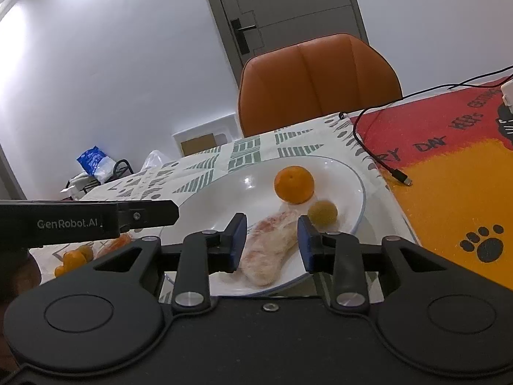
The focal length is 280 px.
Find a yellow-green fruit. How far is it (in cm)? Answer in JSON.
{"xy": [323, 212], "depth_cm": 23.9}
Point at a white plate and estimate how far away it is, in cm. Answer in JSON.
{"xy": [245, 191], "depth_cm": 33.2}
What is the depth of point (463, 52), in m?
0.697
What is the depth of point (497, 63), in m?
0.545
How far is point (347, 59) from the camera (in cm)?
76.4
